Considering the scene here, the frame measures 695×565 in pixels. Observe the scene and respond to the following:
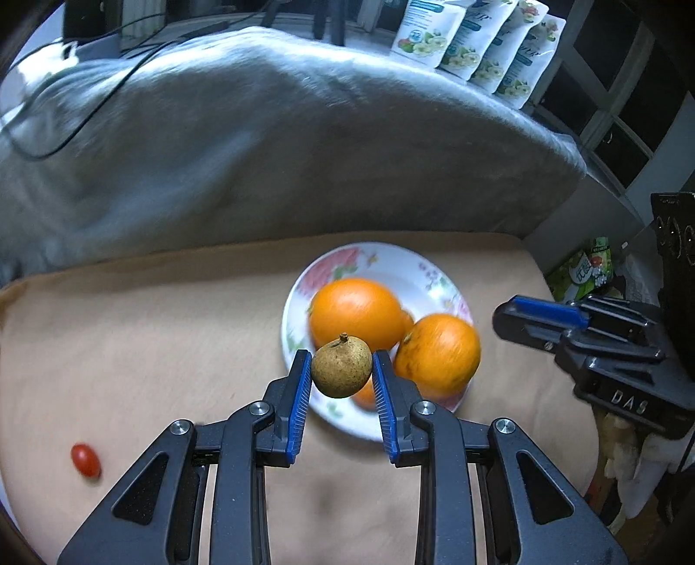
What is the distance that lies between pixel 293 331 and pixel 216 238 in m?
0.11

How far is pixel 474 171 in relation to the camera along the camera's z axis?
0.24m

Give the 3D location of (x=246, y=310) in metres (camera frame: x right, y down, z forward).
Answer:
(-0.086, 0.020, 0.230)

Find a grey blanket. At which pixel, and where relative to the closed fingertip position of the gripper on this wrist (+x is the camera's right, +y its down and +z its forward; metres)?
[282,144], offset (-0.040, -0.133, 0.030)

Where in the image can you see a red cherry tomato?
[85, 459]

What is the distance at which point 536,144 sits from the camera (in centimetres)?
20.7

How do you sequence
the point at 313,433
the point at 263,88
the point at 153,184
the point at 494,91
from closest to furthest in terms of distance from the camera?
1. the point at 263,88
2. the point at 153,184
3. the point at 313,433
4. the point at 494,91

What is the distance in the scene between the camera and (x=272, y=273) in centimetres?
25.2

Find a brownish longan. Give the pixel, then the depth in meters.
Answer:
[341,366], 0.109 meters

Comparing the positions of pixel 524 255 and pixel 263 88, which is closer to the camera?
pixel 263 88

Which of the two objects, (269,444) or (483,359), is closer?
(269,444)

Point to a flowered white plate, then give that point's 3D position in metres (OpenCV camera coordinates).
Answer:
(403, 270), at (0.062, -0.019, 0.267)

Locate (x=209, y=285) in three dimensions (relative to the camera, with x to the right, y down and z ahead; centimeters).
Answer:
(-12.6, -0.3, 23.2)

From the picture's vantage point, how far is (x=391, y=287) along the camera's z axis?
26.5 centimetres

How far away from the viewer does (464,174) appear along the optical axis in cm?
23.8

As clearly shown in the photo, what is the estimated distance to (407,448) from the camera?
0.07 m

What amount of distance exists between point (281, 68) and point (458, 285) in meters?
0.28

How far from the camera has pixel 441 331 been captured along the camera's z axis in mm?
187

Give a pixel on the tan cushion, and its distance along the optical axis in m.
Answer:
(152, 347), 0.191 m

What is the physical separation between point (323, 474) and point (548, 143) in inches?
16.18

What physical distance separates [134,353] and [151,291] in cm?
6.4

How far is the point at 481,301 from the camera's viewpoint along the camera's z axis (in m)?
0.30
